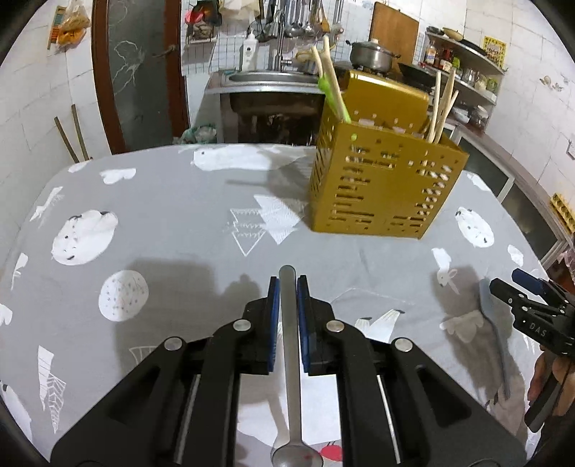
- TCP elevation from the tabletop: 5.9 cm
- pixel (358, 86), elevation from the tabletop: 14.1 cm
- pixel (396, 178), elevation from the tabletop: 7.9 cm
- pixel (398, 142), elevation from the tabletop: 11.5 cm
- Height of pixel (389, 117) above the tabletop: 11.4 cm
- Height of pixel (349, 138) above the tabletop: 11.0 cm
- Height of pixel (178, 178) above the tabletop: 0.0 cm
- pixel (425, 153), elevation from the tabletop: 11.1 cm
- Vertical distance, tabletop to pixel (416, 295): 0.0 cm
